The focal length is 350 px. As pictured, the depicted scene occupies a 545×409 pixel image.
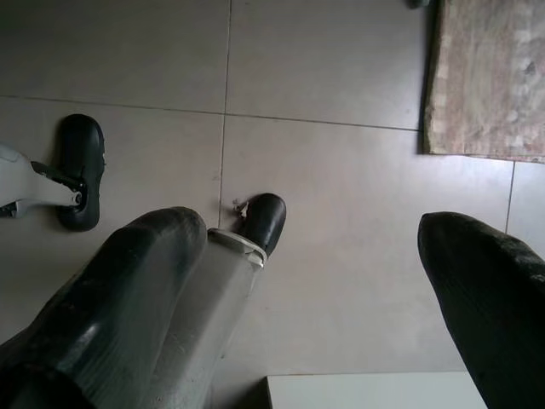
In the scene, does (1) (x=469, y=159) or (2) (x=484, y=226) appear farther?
(1) (x=469, y=159)

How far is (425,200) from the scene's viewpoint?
0.67 meters

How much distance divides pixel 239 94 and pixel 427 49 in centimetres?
36.6

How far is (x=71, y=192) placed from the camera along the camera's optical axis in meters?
0.56

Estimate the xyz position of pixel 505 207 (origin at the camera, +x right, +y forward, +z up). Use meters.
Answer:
(0.471, 0.692, -0.015)

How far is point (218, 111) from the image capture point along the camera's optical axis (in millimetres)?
612

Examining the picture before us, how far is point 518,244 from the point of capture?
0.07 metres

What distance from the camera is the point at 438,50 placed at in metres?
0.64

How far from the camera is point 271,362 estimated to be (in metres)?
0.67

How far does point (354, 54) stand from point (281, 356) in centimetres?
59.2

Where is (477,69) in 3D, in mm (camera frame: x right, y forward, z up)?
(388, 650, 249)

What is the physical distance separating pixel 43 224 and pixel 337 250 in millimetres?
536

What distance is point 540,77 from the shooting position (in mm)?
669

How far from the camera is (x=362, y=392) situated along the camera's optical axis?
24.74 inches

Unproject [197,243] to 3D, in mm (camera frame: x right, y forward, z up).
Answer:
(-23, 103, -13)

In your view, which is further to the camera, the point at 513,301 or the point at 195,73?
the point at 195,73

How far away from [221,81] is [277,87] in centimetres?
9.9

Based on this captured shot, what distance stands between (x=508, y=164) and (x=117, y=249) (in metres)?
0.80

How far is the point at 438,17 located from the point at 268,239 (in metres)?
0.51

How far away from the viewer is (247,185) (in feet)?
2.07

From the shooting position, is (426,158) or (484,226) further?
(426,158)
